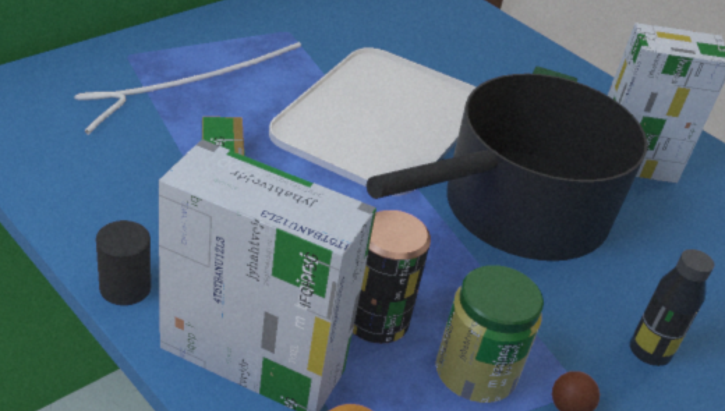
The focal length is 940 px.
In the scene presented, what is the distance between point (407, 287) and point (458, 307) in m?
0.054

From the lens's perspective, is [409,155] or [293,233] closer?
[293,233]

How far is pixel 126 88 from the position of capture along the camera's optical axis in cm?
117.9

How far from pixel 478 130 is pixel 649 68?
0.660 feet

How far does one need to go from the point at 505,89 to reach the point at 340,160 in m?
0.210

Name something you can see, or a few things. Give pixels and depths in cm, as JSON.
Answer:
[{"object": "tray", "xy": [374, 116], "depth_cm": 120.0}, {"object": "ball", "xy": [576, 394], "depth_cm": 84.8}, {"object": "box", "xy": [669, 92], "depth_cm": 110.2}]

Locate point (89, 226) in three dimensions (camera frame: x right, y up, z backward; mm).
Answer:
(-289, -22, -979)

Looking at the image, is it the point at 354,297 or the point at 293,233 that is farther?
the point at 354,297

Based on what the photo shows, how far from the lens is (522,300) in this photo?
824mm

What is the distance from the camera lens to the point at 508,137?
3.816 ft

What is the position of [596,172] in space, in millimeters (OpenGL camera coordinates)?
(279, 40, -1139)

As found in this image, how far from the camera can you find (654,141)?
1146mm

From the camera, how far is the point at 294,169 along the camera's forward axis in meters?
1.100

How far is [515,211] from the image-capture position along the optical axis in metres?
1.002

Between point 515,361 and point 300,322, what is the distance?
0.670ft

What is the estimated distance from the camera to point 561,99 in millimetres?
1127

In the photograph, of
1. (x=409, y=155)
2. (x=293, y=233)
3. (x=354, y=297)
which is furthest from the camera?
(x=409, y=155)

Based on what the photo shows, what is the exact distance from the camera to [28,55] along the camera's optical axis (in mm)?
1216
